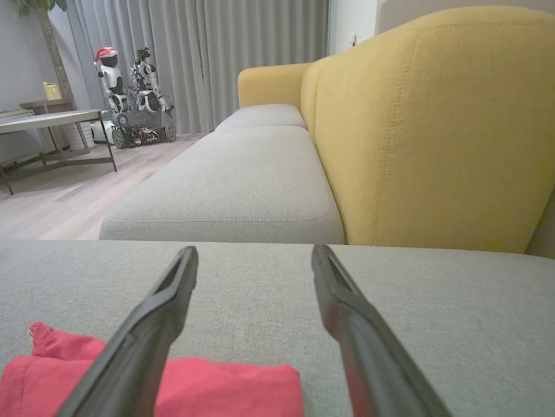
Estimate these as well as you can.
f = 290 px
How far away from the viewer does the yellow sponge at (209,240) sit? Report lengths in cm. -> no yellow sponge visible
Point to a low metal-legged table. -> (48,122)
